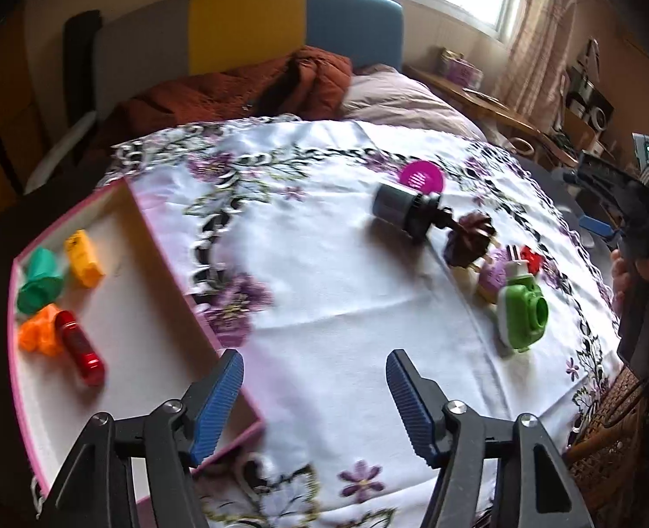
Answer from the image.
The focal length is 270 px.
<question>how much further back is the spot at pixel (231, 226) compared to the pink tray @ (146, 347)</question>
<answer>approx. 3.1 inches</answer>
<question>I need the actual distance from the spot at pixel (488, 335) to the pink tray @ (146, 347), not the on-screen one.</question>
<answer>approx. 11.0 inches</answer>
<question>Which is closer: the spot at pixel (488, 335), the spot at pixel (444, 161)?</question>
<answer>the spot at pixel (488, 335)</answer>
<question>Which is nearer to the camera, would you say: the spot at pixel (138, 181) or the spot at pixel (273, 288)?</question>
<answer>the spot at pixel (273, 288)</answer>
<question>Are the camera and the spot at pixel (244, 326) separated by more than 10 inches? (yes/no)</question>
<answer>no</answer>
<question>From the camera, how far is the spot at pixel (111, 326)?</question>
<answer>approx. 6.3 inches</answer>
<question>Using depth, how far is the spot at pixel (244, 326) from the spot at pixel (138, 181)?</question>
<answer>approx. 10.1 inches</answer>
